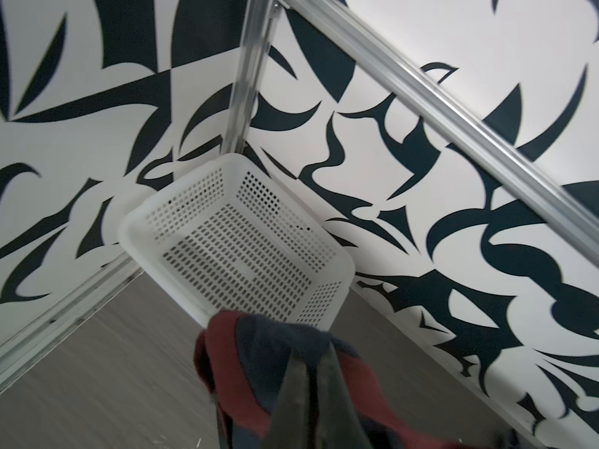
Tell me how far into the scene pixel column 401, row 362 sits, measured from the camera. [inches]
22.5 inches, roughly.
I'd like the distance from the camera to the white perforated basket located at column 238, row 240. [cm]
Roughly 55.2 centimetres from the viewpoint.
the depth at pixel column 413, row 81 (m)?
The depth is 0.309 metres.
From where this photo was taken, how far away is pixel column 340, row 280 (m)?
Its depth is about 0.514 metres.
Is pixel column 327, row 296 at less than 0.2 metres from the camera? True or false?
False
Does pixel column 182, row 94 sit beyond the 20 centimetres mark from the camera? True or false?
True
